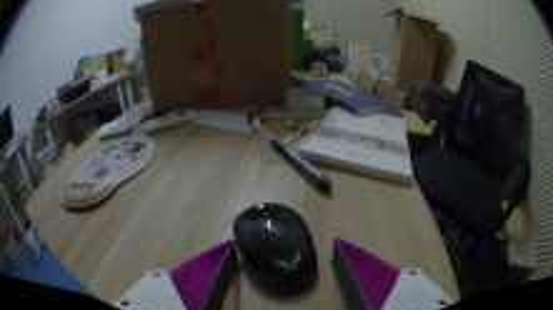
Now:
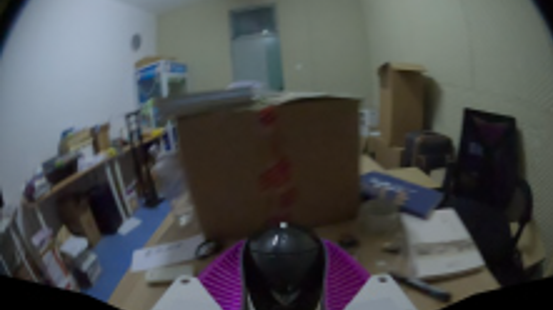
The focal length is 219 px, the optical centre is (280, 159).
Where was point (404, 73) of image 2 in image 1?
[417, 21]
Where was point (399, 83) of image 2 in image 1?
[410, 29]
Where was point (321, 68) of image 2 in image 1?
[343, 10]
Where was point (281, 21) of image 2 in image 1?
out of view
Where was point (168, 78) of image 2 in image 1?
hidden
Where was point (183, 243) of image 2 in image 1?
[139, 115]
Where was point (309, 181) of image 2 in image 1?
[234, 57]
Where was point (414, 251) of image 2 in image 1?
[316, 130]
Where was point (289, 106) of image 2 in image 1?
out of view
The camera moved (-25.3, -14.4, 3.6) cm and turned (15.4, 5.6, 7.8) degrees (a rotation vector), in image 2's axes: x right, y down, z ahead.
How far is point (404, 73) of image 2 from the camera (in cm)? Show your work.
Match in image 1: (417, 21)
Lens distortion: too large to triangulate
Depth by eye ≈ 171.3 cm
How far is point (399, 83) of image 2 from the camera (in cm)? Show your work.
Match in image 1: (410, 29)
Lens distortion: too large to triangulate
Depth by eye ≈ 176.1 cm
